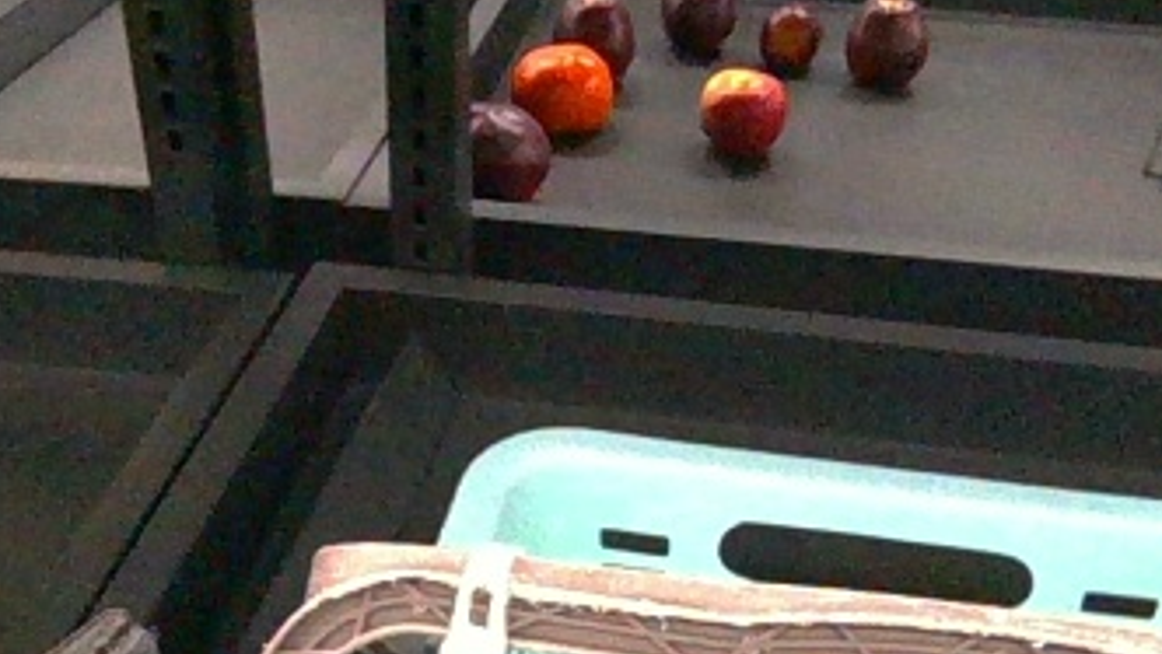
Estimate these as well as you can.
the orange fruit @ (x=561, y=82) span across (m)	0.09
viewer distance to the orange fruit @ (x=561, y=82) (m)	1.22
